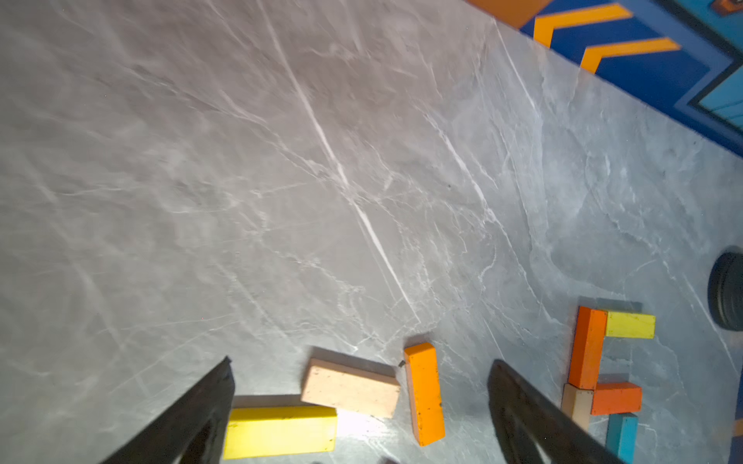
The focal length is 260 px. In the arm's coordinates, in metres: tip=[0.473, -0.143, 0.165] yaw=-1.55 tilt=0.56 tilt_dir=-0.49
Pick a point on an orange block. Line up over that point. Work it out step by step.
Orange block: at (422, 366)
Where the gripper would land: (315, 290)
Gap right in the picture ≈ 0.099 m
Gap up in the picture ≈ -0.072 m
Picture right, in the arm's axes = (cos(yaw), sin(yaw)) = (cos(-1.55), sin(-1.55)) = (0.021, -1.000)
Picture up, in the arm's axes = (-sin(yaw), cos(yaw)) = (1.000, 0.021)
Move = gap right × picture right + gap up × picture up = 0.099 × (0.021, -1.000) + (-0.072) × (1.000, 0.021) = (-0.070, -0.101) m
Goal = tip + move = (0.473, -0.143) + (-0.070, -0.101) = (0.403, -0.244) m
Distance to move = √((-0.070)² + (-0.101)²) = 0.123 m
Lined up before the move (within 0.02 m)? 0.123 ≥ 0.02, so no
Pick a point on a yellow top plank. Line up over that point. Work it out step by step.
Yellow top plank: at (628, 326)
Where the gripper would land: (315, 290)
Gap right in the picture ≈ 0.388 m
Gap up in the picture ≈ -0.065 m
Picture right, in the arm's axes = (cos(yaw), sin(yaw)) = (cos(-1.55), sin(-1.55)) = (0.021, -1.000)
Picture up, in the arm's axes = (-sin(yaw), cos(yaw)) = (1.000, 0.021)
Move = gap right × picture right + gap up × picture up = 0.388 × (0.021, -1.000) + (-0.065) × (1.000, 0.021) = (-0.057, -0.389) m
Goal = tip + move = (0.473, -0.143) + (-0.057, -0.389) = (0.416, -0.532) m
Distance to move = √((-0.057)² + (-0.389)²) = 0.393 m
Lined up before the move (within 0.02 m)? 0.393 ≥ 0.02, so no
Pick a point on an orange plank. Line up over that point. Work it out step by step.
Orange plank: at (617, 398)
Where the gripper would land: (315, 290)
Gap right in the picture ≈ 0.372 m
Gap up in the picture ≈ -0.149 m
Picture right, in the arm's axes = (cos(yaw), sin(yaw)) = (cos(-1.55), sin(-1.55)) = (0.021, -1.000)
Picture up, in the arm's axes = (-sin(yaw), cos(yaw)) = (1.000, 0.021)
Move = gap right × picture right + gap up × picture up = 0.372 × (0.021, -1.000) + (-0.149) × (1.000, 0.021) = (-0.141, -0.375) m
Goal = tip + move = (0.473, -0.143) + (-0.141, -0.375) = (0.332, -0.518) m
Distance to move = √((-0.141)² + (-0.375)²) = 0.401 m
Lined up before the move (within 0.02 m)? 0.401 ≥ 0.02, so no
